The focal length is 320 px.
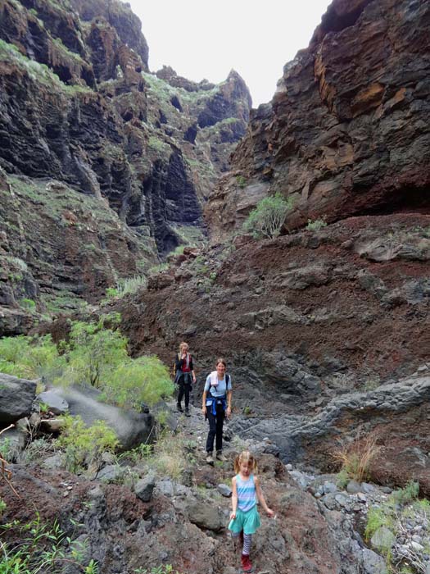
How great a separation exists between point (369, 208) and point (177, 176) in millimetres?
43815

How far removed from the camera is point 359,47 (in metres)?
10.6

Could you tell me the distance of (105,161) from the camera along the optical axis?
3403 cm

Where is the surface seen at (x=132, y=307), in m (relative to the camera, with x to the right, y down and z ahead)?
(-3.13, 0.79, 12.23)

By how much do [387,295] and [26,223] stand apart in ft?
71.8

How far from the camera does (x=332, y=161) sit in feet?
36.9

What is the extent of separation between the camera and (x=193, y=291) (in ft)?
36.1

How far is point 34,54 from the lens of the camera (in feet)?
103

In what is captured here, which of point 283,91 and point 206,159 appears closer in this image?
point 283,91

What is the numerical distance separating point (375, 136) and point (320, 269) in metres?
4.95

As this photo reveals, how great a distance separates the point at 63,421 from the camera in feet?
13.8

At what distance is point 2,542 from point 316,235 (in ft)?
29.6

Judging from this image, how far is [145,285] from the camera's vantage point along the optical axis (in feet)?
42.7

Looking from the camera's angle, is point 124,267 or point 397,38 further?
point 124,267

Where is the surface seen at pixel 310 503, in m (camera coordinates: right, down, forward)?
(1.32, 3.00, 4.48)

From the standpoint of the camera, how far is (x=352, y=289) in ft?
26.4

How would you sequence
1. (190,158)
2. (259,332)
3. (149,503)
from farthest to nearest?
(190,158) > (259,332) > (149,503)

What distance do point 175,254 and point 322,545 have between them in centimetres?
1389

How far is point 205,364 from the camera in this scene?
369 inches

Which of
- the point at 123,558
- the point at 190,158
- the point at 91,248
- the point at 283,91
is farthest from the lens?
the point at 190,158

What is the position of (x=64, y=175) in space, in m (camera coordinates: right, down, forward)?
(-13.34, -9.90, 28.58)

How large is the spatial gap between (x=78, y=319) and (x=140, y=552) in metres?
11.2

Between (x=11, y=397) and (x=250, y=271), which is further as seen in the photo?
(x=250, y=271)
